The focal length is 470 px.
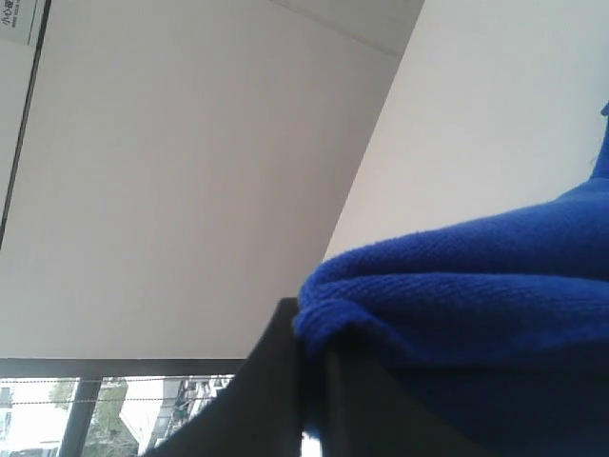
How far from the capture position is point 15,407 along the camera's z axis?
1.028 meters

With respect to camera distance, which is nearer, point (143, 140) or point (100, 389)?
point (143, 140)

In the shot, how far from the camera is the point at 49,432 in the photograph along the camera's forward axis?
1093mm

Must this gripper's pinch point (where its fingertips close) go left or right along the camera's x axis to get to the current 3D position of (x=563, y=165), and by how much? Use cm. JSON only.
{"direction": "right", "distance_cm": 20.5}

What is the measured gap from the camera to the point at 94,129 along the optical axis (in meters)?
0.829

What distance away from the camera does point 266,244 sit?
1062 millimetres

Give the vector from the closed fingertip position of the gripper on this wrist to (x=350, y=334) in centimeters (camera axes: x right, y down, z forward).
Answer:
(0.8, -0.7, -2.7)

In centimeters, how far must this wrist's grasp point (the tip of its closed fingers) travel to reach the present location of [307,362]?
2.4

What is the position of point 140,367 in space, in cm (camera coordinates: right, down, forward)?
(-36.7, 36.0, 106.8)

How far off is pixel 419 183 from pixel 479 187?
3.23 inches

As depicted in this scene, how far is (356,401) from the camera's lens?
73mm

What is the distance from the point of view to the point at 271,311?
3.789 ft

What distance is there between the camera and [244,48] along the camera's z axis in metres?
0.872

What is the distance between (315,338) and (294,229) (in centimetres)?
98.2

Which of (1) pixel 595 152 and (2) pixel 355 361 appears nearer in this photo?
(2) pixel 355 361

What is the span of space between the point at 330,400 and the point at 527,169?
381 mm

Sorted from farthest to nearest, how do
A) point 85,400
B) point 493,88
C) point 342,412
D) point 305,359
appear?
1. point 85,400
2. point 493,88
3. point 305,359
4. point 342,412

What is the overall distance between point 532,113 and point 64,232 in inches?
31.82

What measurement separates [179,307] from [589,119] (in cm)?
89.4

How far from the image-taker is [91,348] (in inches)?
39.70

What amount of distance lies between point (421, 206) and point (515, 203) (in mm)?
114

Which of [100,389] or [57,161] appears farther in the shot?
[100,389]

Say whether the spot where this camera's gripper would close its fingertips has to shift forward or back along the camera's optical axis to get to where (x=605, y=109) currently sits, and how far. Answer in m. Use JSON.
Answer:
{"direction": "forward", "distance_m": 0.230}

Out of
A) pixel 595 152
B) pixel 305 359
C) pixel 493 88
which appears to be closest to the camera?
pixel 305 359

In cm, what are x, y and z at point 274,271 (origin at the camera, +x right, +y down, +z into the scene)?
(-6.7, 15.1, 110.3)

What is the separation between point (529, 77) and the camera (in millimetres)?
418

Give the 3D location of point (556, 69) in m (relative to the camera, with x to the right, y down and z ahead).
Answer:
(0.212, -0.115, 0.396)
